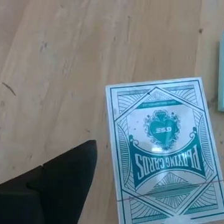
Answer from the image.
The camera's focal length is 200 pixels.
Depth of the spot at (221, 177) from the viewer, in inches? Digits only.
4.5
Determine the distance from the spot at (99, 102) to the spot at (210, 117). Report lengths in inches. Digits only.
3.3
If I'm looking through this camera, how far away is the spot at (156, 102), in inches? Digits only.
5.0
